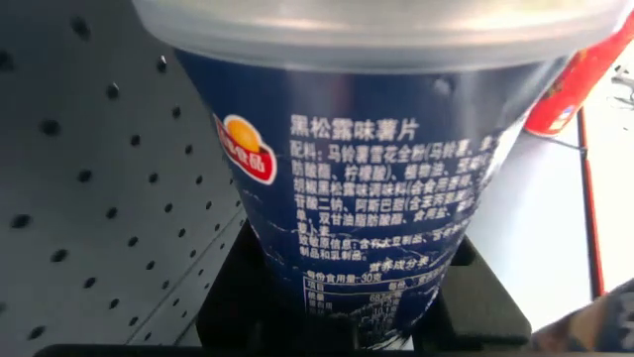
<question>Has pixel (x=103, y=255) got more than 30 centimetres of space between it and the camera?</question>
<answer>nope</answer>
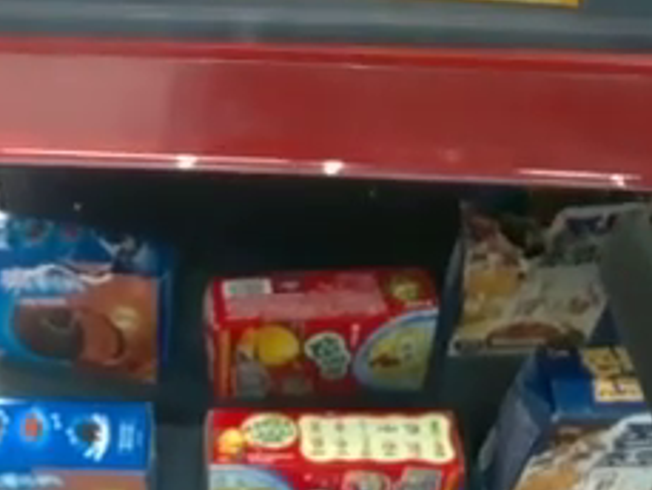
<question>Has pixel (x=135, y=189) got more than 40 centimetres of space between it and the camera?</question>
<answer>yep</answer>
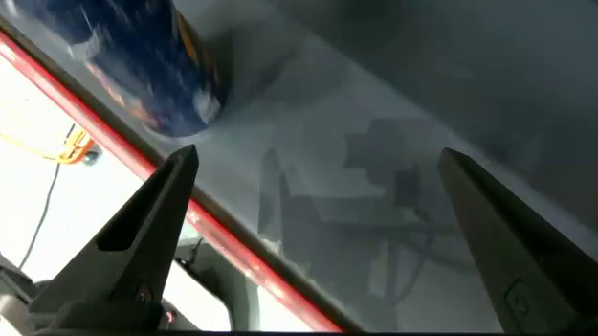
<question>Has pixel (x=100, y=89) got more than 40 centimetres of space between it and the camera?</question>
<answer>nope</answer>
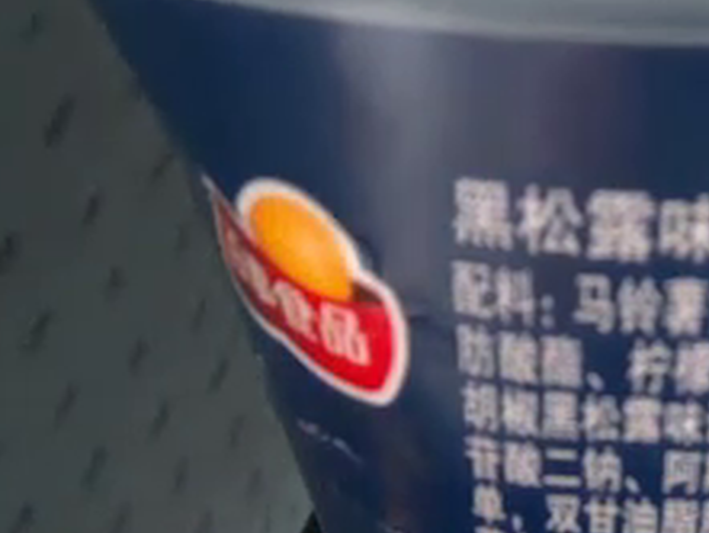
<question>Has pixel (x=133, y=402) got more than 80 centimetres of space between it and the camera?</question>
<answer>nope</answer>
